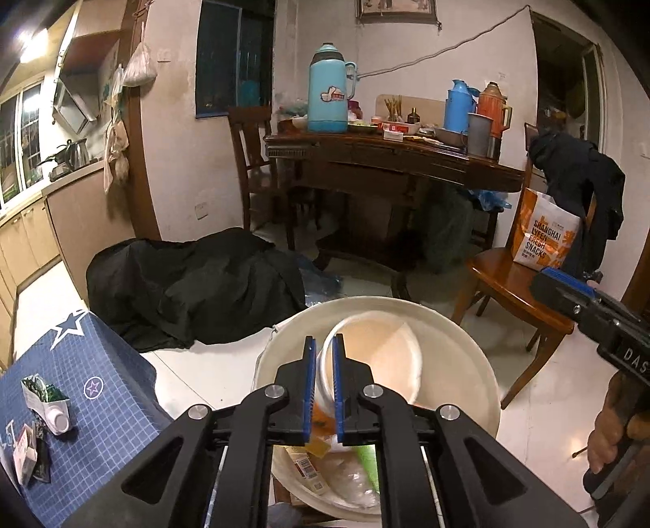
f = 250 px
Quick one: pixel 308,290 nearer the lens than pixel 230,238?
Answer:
yes
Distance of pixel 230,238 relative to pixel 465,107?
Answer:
136.3 centimeters
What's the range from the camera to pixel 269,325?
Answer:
101.6 centimeters
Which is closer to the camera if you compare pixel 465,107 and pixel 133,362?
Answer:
pixel 133,362
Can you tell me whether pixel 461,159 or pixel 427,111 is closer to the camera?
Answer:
pixel 461,159
